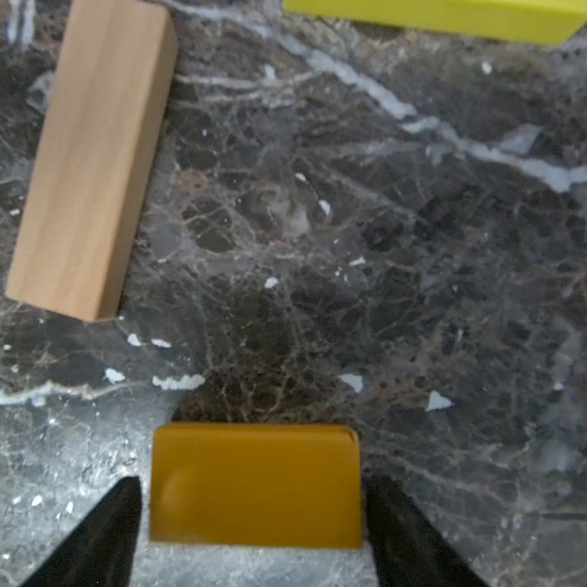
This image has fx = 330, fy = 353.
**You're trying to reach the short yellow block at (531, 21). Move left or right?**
right

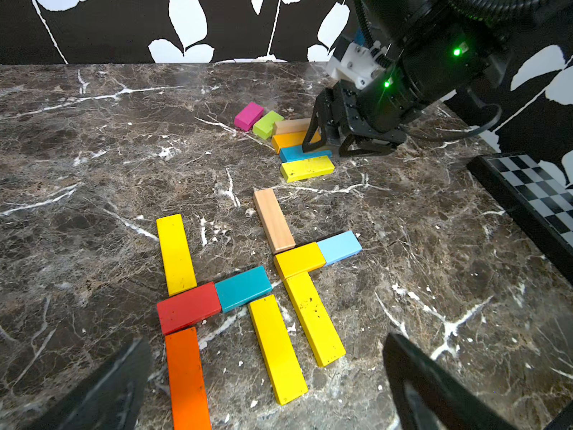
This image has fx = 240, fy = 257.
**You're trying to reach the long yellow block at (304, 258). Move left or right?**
right

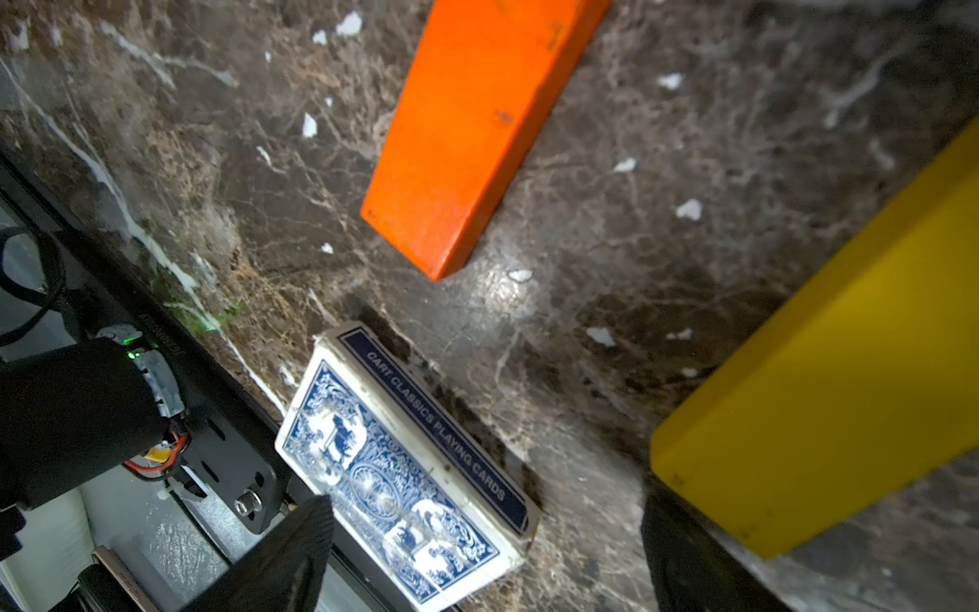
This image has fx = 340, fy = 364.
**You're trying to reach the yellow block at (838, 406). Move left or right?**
right

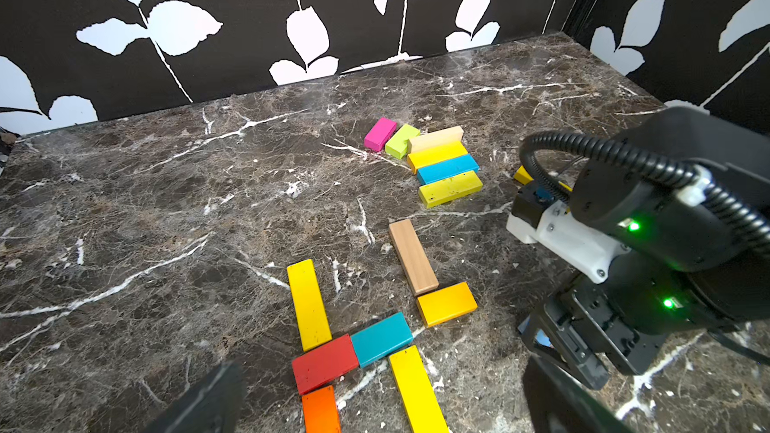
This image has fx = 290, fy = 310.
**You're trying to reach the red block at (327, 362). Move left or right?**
left

